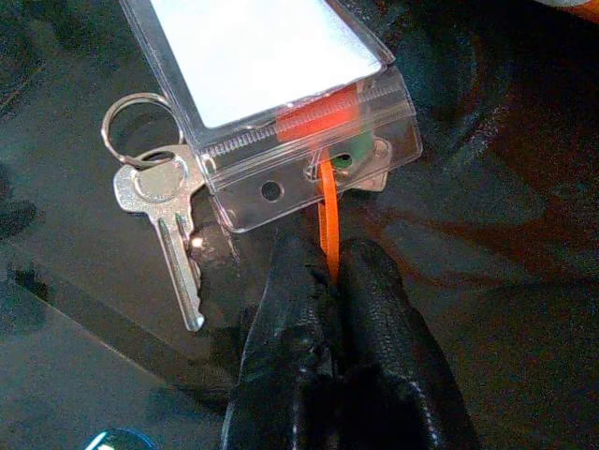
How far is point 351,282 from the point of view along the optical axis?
0.257 ft

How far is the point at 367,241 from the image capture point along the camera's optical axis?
0.09m

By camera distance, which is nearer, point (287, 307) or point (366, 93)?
point (287, 307)

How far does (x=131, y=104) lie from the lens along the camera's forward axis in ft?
0.40

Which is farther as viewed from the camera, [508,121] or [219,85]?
[508,121]

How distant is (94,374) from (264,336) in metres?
0.06

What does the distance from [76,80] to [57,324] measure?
8.0 centimetres

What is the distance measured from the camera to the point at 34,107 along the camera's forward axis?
123mm

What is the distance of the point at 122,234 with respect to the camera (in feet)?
0.36

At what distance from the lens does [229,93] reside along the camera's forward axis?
0.328 feet

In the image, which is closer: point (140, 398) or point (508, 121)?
point (140, 398)

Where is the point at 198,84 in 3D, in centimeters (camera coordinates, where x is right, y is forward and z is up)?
(-2.6, 10.0, 3.6)

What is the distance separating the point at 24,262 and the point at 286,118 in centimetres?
8.7

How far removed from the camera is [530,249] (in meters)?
0.12

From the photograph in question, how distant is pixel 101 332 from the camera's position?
0.341 ft

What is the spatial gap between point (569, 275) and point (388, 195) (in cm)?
6.1

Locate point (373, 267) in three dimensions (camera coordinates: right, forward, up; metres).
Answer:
(0.016, 0.079, -0.010)
